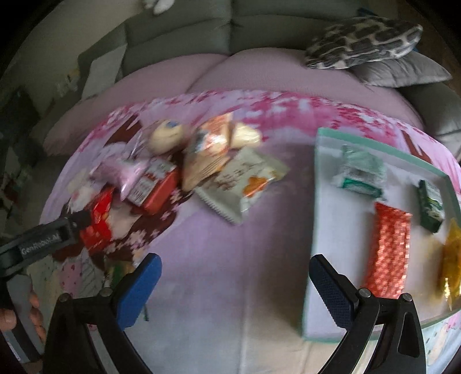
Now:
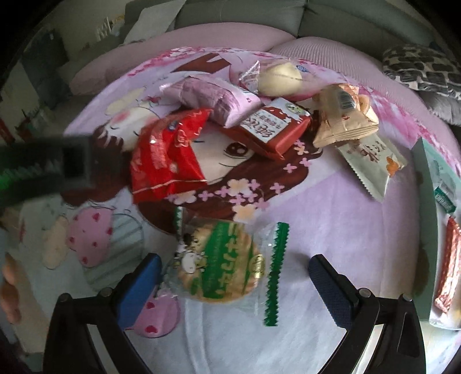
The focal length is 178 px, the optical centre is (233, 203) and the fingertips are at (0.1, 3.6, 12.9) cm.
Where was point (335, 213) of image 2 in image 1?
[194, 243]
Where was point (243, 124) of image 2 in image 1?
[130, 194]
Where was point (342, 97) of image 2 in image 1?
[196, 140]
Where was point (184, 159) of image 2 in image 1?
[100, 229]
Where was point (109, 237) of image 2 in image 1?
[81, 278]
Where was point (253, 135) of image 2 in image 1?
[133, 202]
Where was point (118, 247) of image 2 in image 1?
[85, 283]
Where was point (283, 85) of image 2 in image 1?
[163, 144]
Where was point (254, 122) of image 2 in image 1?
[136, 191]
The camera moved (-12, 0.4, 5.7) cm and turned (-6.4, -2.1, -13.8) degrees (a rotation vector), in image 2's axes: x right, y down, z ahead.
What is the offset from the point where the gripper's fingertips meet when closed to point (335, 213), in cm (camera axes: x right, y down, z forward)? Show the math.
Same point in image 1: (194, 243)
Lens distortion: too large to triangulate
Depth ≈ 12.3 cm
Right of the camera ≈ 8.0 cm
Down from the camera ≈ 0.8 cm
From the fingertips = (right, down, depth) - fingertips = (8.0, 0.8, 12.3) - (0.1, 3.6, 12.9) = (7.9, -2.8, -0.6) cm
If I closed now, would that point be between the fingertips? no
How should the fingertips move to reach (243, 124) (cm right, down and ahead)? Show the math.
Same point in image 1: (130, 194)
Lens distortion: too large to triangulate
Depth ≈ 13.6 cm
Right of the camera ≈ 0.8 cm
Down from the camera ≈ -6.5 cm
From the fingertips = (right, down, depth) - fingertips = (0.8, -6.5, 13.6) - (0.1, 3.6, 12.9) = (0.7, -10.1, 0.7) cm
If I closed now, would that point be between the fingertips? no
